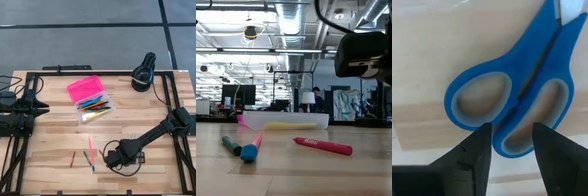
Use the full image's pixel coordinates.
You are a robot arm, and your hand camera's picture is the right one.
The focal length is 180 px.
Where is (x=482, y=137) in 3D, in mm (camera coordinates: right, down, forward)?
(-3, 18, 83)

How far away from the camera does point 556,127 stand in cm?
12.6

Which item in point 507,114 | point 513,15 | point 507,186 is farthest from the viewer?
point 507,186

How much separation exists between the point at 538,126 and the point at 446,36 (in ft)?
0.24

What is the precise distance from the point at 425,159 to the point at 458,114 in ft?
0.17

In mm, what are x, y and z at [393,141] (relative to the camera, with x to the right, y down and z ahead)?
(-70, 32, 130)

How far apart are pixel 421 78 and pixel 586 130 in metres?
0.13

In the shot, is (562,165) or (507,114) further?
(507,114)

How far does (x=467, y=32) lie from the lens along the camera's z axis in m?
0.10

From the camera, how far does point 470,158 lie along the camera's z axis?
6.4cm

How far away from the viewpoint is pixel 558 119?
124 mm

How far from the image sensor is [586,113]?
128mm

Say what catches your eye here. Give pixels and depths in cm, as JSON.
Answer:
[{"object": "scissors", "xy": [515, 98], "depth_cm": 11.3}]

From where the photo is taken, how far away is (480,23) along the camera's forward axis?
0.10 meters

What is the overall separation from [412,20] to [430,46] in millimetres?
16

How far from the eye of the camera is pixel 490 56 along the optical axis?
108mm

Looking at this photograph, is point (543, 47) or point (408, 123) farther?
point (408, 123)

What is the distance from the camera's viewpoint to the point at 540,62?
107mm
